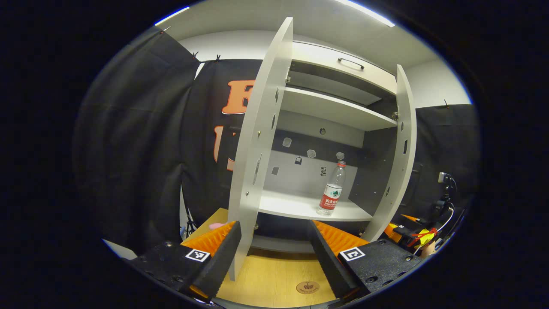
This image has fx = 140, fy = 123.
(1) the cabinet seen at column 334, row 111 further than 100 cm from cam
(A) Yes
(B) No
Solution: B
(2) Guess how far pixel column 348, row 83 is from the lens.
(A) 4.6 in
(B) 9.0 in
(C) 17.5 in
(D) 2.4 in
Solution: C
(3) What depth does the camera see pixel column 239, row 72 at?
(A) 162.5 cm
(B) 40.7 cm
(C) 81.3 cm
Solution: C
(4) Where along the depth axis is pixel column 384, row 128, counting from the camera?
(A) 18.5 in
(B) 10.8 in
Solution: A
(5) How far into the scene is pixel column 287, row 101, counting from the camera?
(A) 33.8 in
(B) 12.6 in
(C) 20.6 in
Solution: C
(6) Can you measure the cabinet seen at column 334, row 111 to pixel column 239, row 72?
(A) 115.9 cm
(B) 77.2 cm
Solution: B
